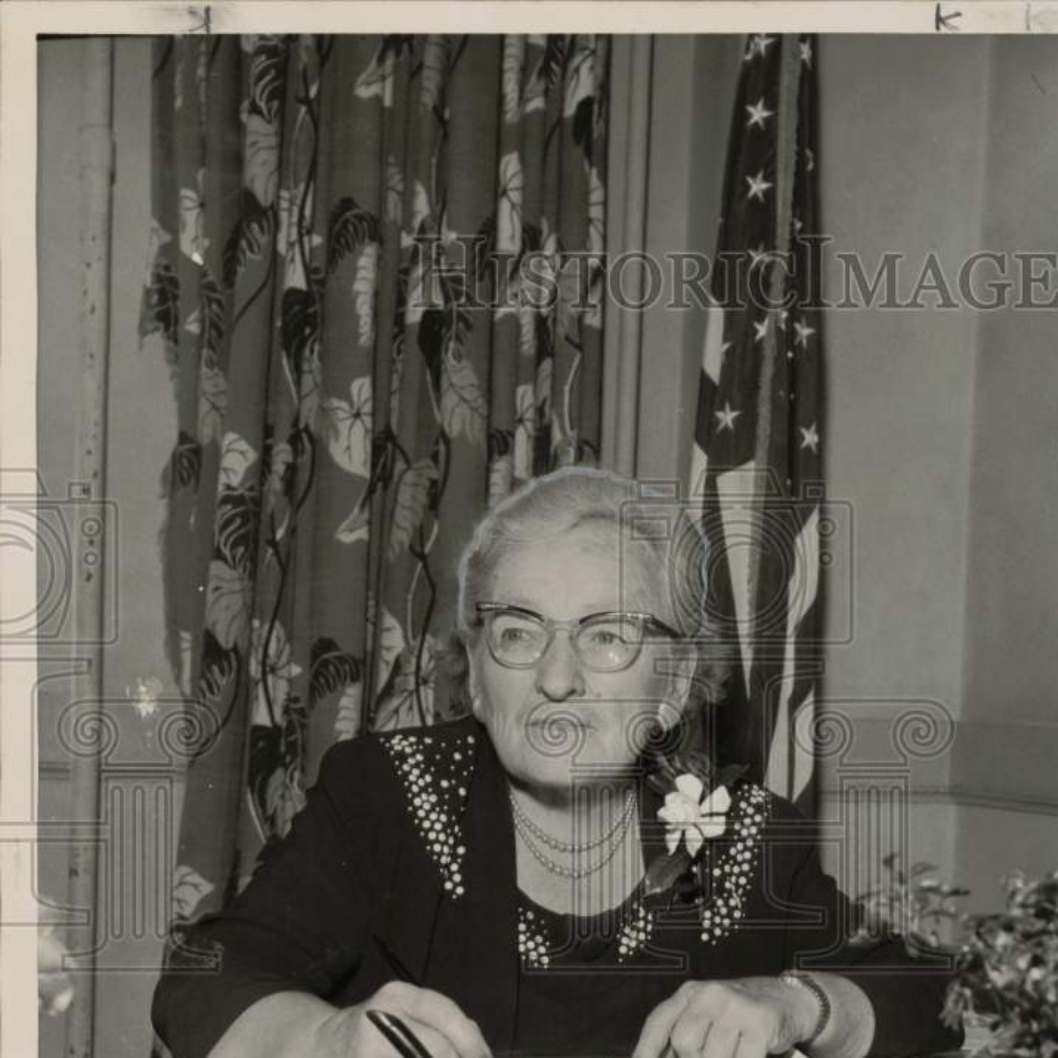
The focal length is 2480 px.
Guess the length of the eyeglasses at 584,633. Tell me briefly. About 0.14 m, I think.
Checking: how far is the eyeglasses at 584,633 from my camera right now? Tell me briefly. About 1.71 m.
